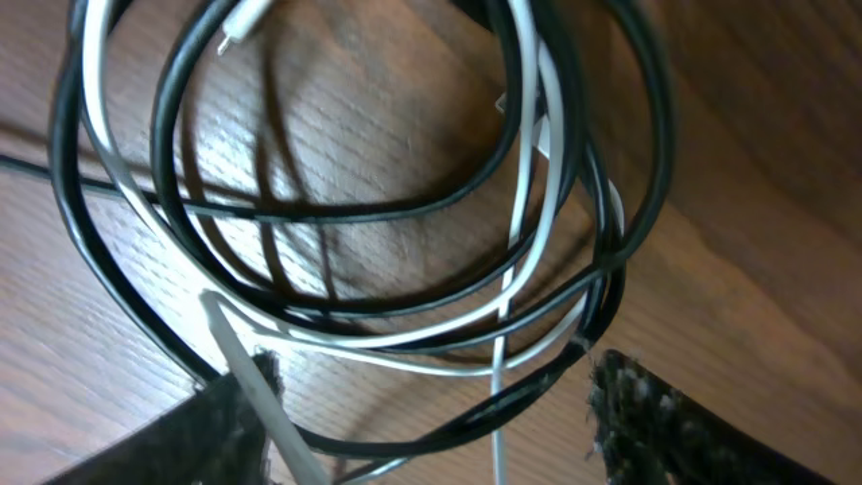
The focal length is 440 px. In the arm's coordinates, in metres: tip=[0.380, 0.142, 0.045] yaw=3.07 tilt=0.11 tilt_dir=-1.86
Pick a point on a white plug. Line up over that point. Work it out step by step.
White plug: pixel (244, 24)
Where the gripper would land: (423, 291)
Error right in the image ≈ -0.048 m
Error up in the image ≈ 0.081 m
Image right, in the arm's axes = (cos(yaw), sin(yaw)) = (cos(3.07), sin(3.07)) = (-0.997, 0.072)
Image up, in the arm's axes = (-sin(yaw), cos(yaw)) = (-0.072, -0.997)
Move = error right × image right + error up × image up = -0.048 × (-0.997, 0.072) + 0.081 × (-0.072, -0.997) = (0.042, -0.084) m
Goal = tip + move = (0.380, 0.142) + (0.042, -0.084) = (0.422, 0.058) m
Length of the move = √(0.042² + (-0.084)²) = 0.094 m
Already lined up (within 0.02 m)? 0.094 ≥ 0.02, so no
